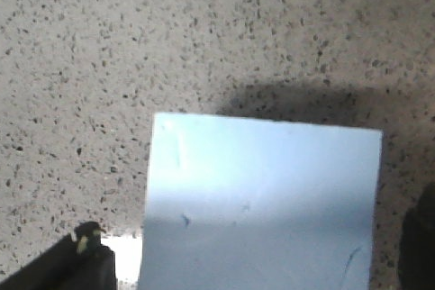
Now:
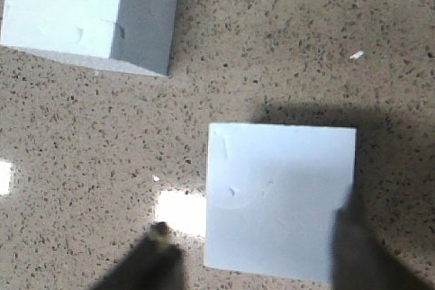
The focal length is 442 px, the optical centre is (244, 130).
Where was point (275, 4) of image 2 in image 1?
[16, 171]
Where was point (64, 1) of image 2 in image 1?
out of view
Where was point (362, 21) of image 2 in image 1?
[124, 188]
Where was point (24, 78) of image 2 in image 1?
out of view
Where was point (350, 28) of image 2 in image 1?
[111, 198]
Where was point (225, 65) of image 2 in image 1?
out of view
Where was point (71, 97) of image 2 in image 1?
out of view
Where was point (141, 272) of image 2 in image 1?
on the gripper
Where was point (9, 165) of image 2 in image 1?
out of view
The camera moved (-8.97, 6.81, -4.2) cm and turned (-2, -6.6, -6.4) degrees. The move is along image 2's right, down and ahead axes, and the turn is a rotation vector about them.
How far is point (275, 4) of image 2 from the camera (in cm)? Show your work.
Same point in image 1: (16, 171)
Lens distortion: small
Corrected for the turn = (16, 171) rotated by (2, 6.6, 6.4) degrees = (75, 132)
Disparity in x = 75 − 275 = -200 px
Pixels from centre = 75 − 244 = -169 px
Depth = (focal length × move right − pixels from centre × move ahead) / disparity = (442 × (-8.97) − (-169) × (-4.2)) / (-200) = (-3964.74 − 709.8) / (-200) = -4674.54 / (-200) = 23.4 cm
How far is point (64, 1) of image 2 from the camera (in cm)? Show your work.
Same point in image 1: out of view, so can't triangulate
Estimated depth ≈ 19.8 cm
